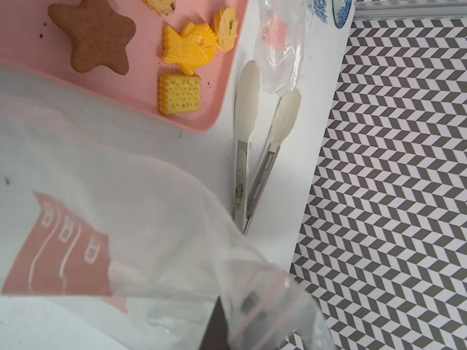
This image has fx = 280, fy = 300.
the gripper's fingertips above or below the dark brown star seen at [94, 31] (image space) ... Below.
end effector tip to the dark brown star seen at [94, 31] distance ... 17.3 centimetres.
